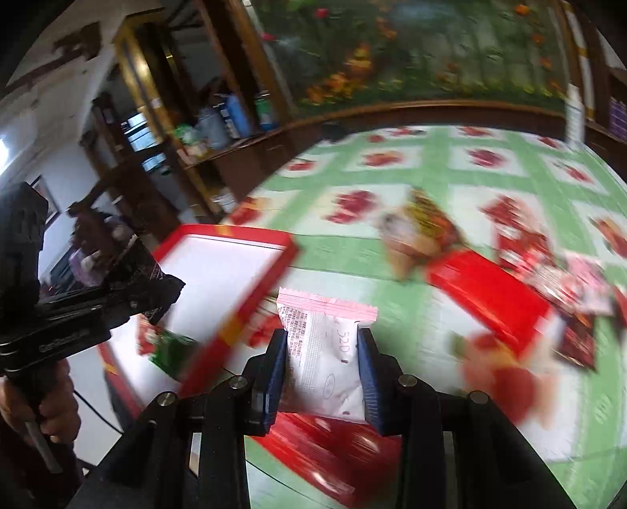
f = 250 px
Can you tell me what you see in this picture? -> A black gripper holds a white and pink packet over a table with a green and white patterned cover, with more snack-like packets scattered about, a red-rimmed white box to the left, and a hand holding another gripper beside it.
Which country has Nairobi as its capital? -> Kenya
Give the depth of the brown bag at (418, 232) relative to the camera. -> approximately 8.1 inches
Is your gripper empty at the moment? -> No, it's holding a packet.
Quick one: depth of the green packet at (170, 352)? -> approximately 8.3 inches
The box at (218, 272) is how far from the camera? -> approximately 12.2 inches
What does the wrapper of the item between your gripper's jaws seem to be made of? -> Thin plastic film
